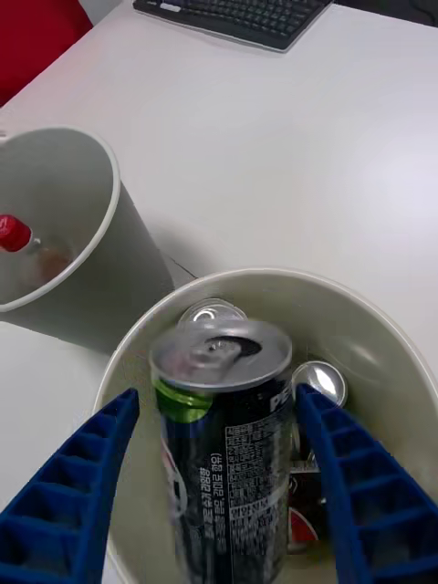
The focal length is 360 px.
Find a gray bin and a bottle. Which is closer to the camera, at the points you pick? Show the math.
Gray bin: at (91, 275), depth ≈ 30.8 cm
Bottle: at (14, 233), depth ≈ 34.5 cm
Compare the depths: 30.8 < 34.5
Answer: gray bin
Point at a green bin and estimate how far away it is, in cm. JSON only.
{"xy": [366, 310], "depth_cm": 22.6}
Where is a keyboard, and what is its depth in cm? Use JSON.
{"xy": [237, 14], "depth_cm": 72.9}
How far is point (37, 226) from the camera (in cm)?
43.6
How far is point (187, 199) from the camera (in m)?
0.578
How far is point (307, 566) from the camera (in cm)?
24.2
